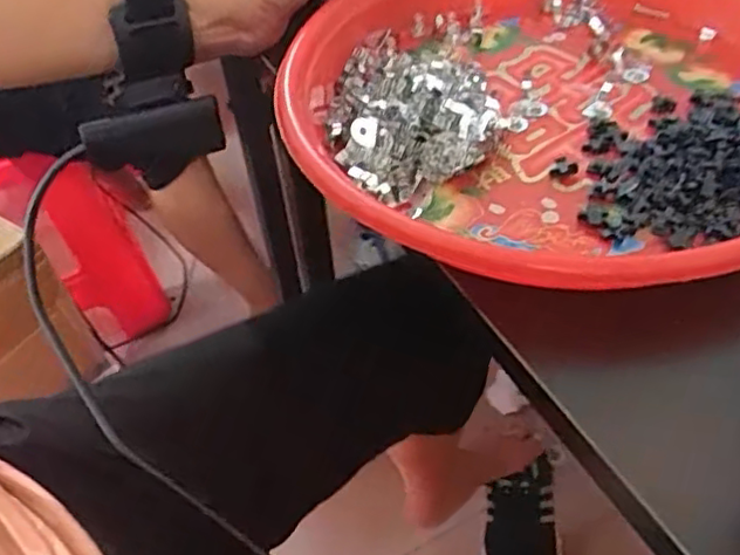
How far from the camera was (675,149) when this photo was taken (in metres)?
0.293

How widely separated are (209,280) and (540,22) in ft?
3.137

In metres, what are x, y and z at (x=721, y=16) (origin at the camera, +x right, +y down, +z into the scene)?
(0.168, -0.124, 0.355)

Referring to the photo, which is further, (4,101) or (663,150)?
(4,101)

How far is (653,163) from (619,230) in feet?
0.120

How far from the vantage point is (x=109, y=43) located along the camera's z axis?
0.342m

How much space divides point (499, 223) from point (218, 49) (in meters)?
0.183

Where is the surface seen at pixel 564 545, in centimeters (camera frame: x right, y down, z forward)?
(25.5, 35.0, 91.6)

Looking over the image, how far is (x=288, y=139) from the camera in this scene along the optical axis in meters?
0.292

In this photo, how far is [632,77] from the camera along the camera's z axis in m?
0.344

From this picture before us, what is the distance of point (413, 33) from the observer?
38.8cm

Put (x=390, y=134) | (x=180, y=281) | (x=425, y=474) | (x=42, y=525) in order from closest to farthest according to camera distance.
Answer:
(x=42, y=525) < (x=390, y=134) < (x=425, y=474) < (x=180, y=281)

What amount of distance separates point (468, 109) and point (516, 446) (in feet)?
2.143

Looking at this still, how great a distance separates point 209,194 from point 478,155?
677 mm

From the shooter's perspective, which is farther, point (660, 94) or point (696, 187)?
point (660, 94)

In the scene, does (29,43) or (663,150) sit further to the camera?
(29,43)

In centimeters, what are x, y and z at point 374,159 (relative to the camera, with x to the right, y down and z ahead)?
(0.2, -4.8, 30.5)

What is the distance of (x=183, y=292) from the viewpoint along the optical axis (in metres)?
1.288

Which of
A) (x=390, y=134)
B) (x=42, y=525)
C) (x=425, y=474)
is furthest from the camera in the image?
(x=425, y=474)

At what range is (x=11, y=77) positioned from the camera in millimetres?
335

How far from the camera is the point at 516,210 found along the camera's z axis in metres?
0.290

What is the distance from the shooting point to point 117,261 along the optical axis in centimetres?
111.2

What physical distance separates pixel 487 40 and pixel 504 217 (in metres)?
0.134
